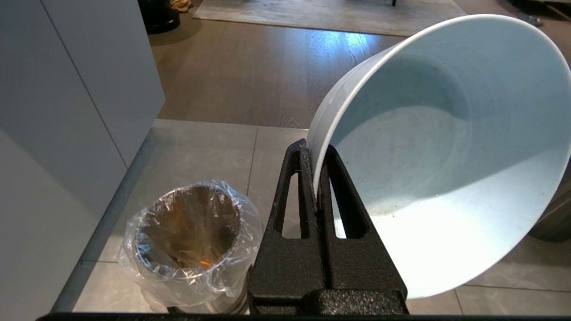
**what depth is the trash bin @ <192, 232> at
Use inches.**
24.4 in

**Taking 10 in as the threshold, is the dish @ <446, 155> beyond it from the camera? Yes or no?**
No

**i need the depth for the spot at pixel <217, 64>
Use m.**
1.490 m

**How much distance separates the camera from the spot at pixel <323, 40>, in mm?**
1761 mm

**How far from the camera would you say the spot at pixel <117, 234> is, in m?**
0.825 m

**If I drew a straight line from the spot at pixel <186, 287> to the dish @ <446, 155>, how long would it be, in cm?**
44.6 cm

